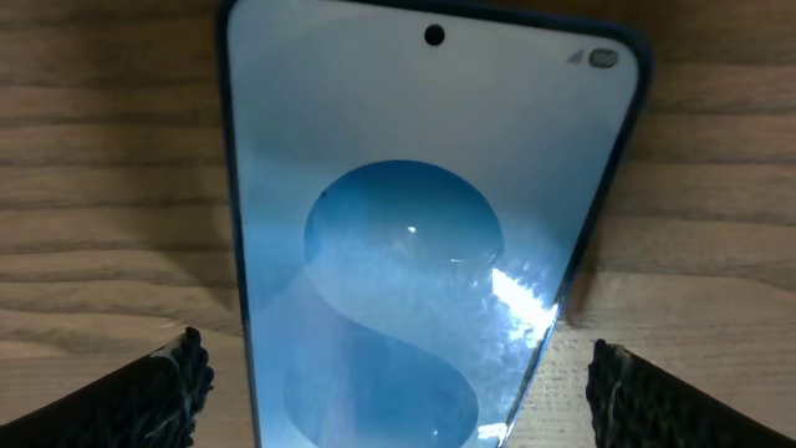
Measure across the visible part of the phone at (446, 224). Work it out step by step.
Physical size ≈ 7.8 cm
Edge pixels: (234, 224), (593, 224)
Size in the image = 593 - 234 = 359 px
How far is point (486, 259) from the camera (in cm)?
8.9
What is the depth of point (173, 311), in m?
0.111
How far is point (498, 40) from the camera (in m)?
0.068
